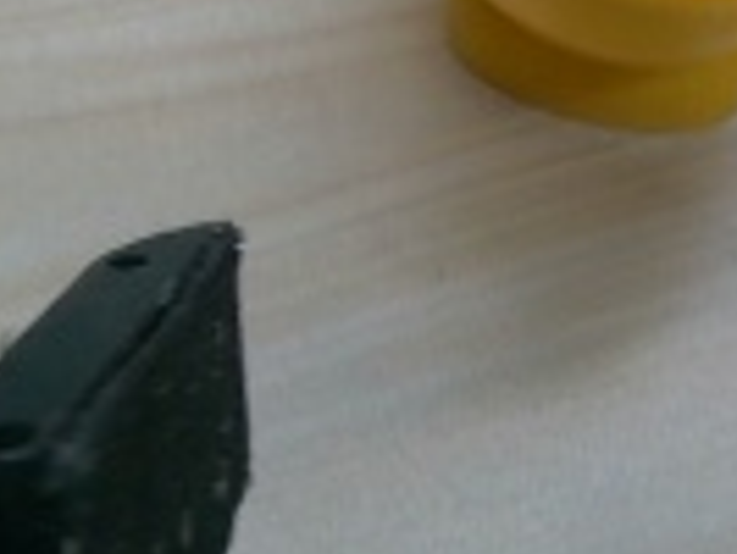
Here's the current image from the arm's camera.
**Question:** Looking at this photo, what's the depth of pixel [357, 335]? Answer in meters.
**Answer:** Maybe 0.168 meters.

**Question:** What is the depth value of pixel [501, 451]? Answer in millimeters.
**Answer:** About 159 millimeters.

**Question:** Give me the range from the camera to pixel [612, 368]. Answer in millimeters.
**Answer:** Looks like 164 millimeters.

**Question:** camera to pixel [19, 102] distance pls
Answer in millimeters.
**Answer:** Somewhere near 187 millimeters.

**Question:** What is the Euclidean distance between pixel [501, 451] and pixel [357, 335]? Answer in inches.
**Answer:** About 1.0 inches apart.

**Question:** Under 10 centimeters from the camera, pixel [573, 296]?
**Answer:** No.

